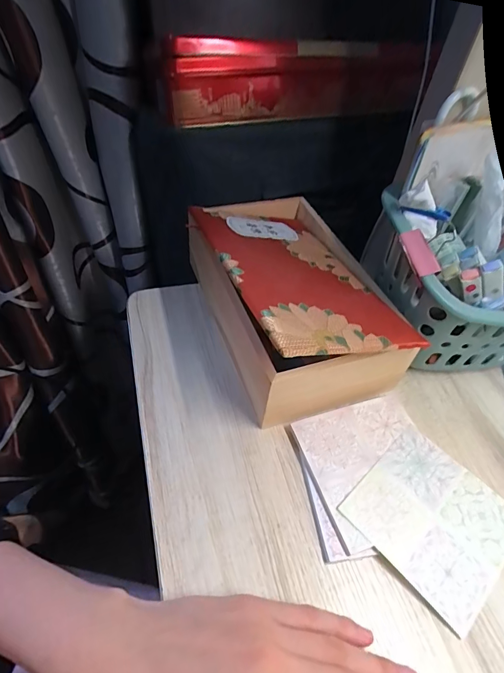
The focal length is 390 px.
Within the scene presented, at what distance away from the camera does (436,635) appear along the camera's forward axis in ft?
0.778

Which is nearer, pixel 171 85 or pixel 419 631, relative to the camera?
pixel 419 631

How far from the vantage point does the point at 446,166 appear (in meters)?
0.319

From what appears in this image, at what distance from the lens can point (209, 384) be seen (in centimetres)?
34.8

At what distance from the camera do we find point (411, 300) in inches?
12.84

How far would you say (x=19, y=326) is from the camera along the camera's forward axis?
563mm

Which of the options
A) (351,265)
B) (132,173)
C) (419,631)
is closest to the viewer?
(419,631)

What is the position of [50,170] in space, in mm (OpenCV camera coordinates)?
(-272, -223, 528)

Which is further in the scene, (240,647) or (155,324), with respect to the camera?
(155,324)

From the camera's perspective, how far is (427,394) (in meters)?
0.357

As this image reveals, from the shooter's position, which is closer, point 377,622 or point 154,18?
point 377,622

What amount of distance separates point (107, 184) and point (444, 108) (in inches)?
17.16

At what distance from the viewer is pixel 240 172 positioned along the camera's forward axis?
0.449m

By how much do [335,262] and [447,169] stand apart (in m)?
0.116

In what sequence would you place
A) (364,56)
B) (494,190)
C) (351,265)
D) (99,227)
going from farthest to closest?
(99,227) → (364,56) → (351,265) → (494,190)

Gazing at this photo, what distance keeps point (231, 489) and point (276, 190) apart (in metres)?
0.352

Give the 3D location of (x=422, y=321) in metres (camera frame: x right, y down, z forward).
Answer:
(0.140, -0.012, 0.322)

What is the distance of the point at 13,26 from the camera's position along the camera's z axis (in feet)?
1.228

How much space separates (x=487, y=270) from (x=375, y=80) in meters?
0.309

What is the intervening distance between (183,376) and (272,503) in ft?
0.440

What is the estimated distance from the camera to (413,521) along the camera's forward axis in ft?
0.890

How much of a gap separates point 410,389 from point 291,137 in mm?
297

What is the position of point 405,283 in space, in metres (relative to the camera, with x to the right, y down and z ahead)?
(0.130, -0.045, 0.332)
